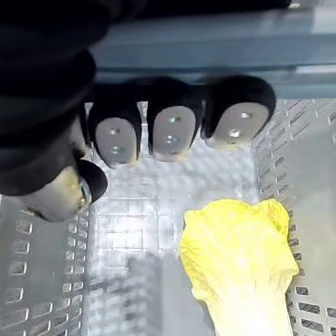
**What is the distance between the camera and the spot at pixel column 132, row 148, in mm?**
Estimated at 94mm.

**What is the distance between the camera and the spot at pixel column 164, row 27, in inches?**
I'd say 2.6in.

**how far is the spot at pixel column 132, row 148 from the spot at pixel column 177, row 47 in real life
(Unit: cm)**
approx 3.5cm

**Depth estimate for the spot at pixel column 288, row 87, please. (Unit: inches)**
That's 3.5in.

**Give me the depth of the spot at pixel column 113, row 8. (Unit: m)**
The depth is 0.051m.

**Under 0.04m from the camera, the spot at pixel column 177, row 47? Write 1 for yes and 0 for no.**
0

